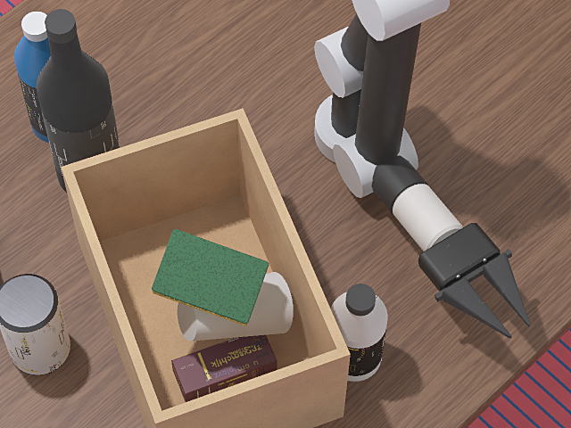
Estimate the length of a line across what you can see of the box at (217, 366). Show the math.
Physical size ≈ 10.6 cm
Opposite edges: (177, 381), (271, 348)
Size in the image = √((271 − 177)² + (381 − 348)²) = 100 px
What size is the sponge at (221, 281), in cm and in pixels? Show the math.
Physical size ≈ 10.4 cm
Opposite edges: (161, 260), (258, 294)
Size in the image = √((258 − 161)² + (294 − 260)²) = 103 px
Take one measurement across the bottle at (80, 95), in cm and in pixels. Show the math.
Physical size ≈ 7.5 cm
Opposite edges: (40, 105), (110, 89)
Size in the image = √((110 − 40)² + (105 − 89)²) = 72 px
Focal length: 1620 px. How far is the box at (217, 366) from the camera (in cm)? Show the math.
Distance from the camera = focal length × physical size / size in the image = 1620 × 10.6 / 100 = 171.7 cm
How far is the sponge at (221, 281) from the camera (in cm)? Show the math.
Distance from the camera = focal length × physical size / size in the image = 1620 × 10.4 / 103 = 163.6 cm
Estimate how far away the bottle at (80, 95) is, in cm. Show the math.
Distance from the camera = focal length × physical size / size in the image = 1620 × 7.5 / 72 = 168.8 cm
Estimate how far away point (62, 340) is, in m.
1.707
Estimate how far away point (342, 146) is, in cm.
178.3
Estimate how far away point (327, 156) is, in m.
1.861
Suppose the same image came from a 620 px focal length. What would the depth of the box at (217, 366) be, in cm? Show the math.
Distance from the camera = focal length × physical size / size in the image = 620 × 10.6 / 100 = 65.7 cm
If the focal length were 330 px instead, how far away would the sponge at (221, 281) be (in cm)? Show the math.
Distance from the camera = focal length × physical size / size in the image = 330 × 10.4 / 103 = 33.3 cm
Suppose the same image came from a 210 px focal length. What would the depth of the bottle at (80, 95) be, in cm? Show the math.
Distance from the camera = focal length × physical size / size in the image = 210 × 7.5 / 72 = 21.9 cm
